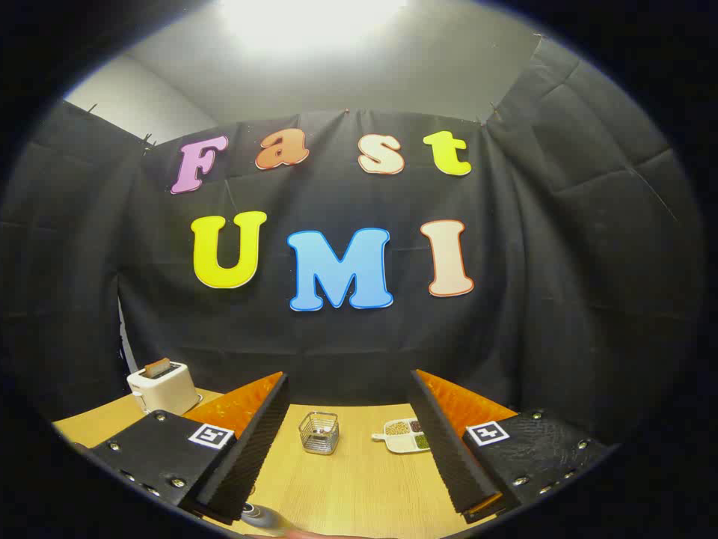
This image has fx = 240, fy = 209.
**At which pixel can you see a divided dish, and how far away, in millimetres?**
(405,436), 453 millimetres

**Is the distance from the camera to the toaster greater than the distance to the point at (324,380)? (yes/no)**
no

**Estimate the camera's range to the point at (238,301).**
From the lens, the point at (238,301) is about 765 millimetres away.

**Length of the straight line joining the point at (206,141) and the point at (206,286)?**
The actual distance between the point at (206,141) and the point at (206,286) is close to 796 millimetres.

